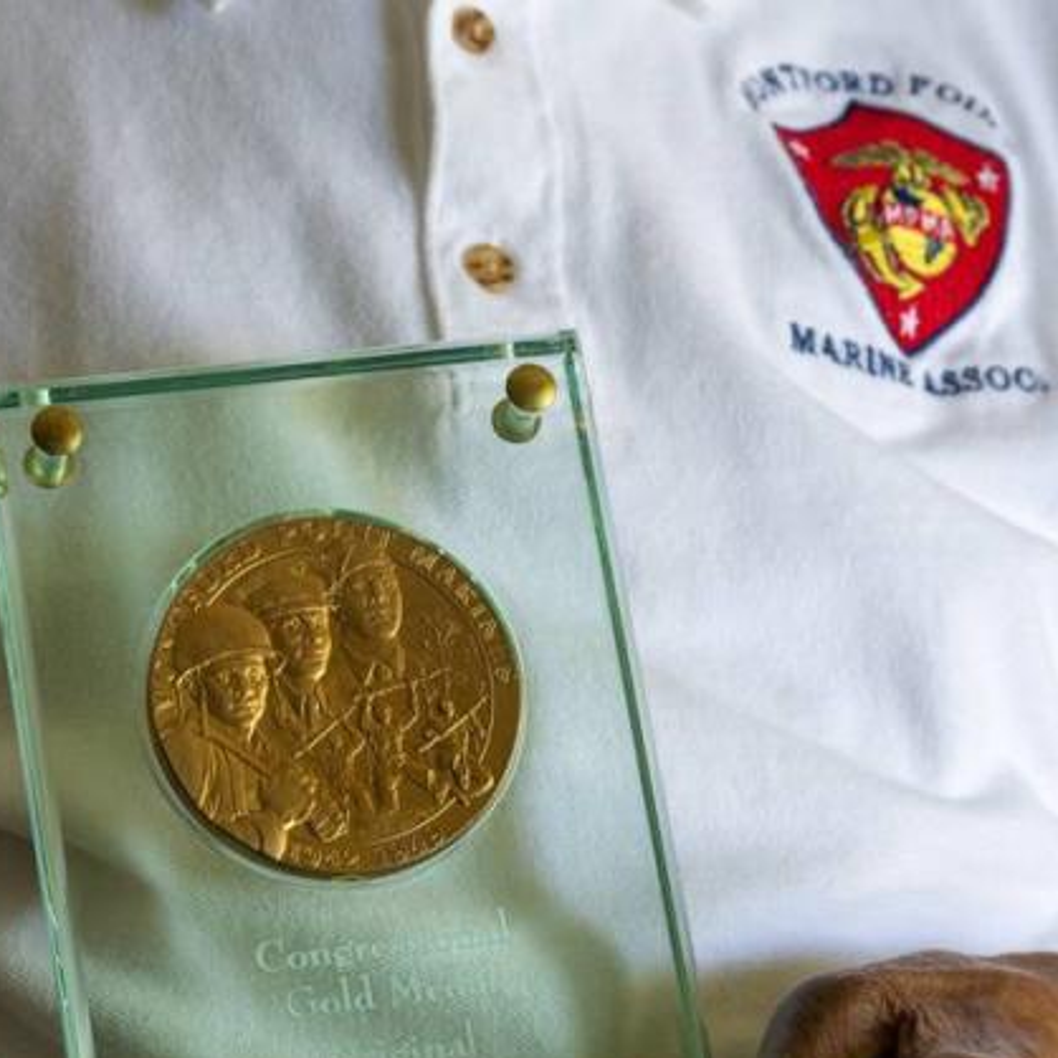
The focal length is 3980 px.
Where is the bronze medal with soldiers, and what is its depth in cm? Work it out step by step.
Pixel: (335, 694)
Edges: (175, 598), (497, 793)
Size in the image = √((497 - 175)² + (793 - 598)²) = 376 px
True size ≈ 7.5 cm
Depth = focal length · true size / size in the image = 3980 · 7.5 / 376 = 79.4 cm
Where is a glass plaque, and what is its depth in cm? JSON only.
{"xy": [355, 844], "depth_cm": 78.7}
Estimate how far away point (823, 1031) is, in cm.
79.5
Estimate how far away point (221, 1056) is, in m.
0.784
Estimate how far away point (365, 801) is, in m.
0.787
